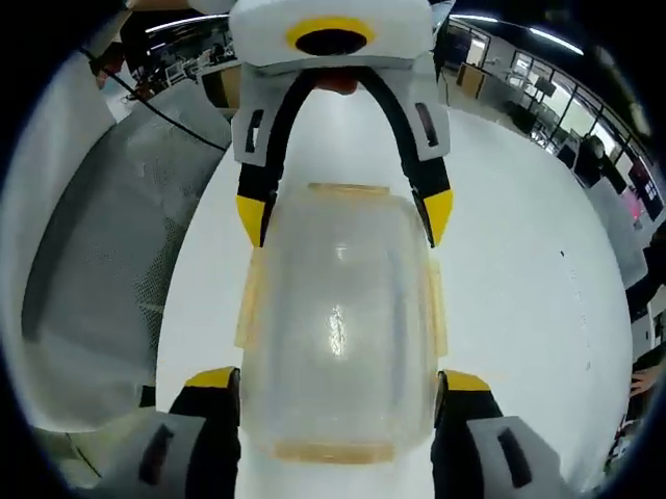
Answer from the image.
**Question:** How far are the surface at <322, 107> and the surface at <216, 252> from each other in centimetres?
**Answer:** 37.5

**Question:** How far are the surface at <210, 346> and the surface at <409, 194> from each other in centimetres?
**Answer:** 28.1

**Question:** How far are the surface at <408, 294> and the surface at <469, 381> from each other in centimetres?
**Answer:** 8.7

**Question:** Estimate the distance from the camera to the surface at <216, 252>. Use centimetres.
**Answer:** 21.6

